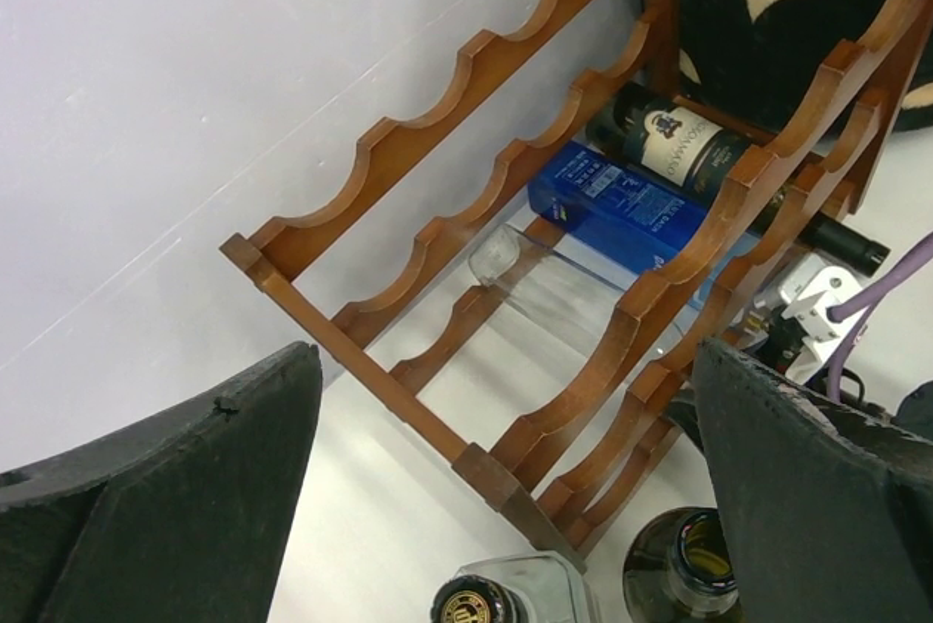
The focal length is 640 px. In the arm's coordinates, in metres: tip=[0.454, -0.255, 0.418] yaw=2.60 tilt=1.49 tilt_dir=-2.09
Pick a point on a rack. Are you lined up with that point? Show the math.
Rack: at (574, 492)
Going straight down, the gripper lands at: (638, 596)
Error right in the image ≈ -0.022 m
Error up in the image ≈ 0.038 m
Image right, in the arm's axes = (cos(yaw), sin(yaw)) = (cos(2.60), sin(2.60)) = (-0.857, 0.516)
Image up, in the arm's axes = (-sin(yaw), cos(yaw)) = (-0.516, -0.857)
Move = error right * image right + error up * image up = -0.022 * (-0.857, 0.516) + 0.038 * (-0.516, -0.857) = (-0.001, -0.044) m
Target = tip + move = (0.454, -0.255) + (-0.001, -0.044) = (0.453, -0.299) m
Length of the move = sqrt((-0.001)^2 + (-0.044)^2) = 0.044 m
Lined up (within 0.02 m)? 0.044 >= 0.02, so no
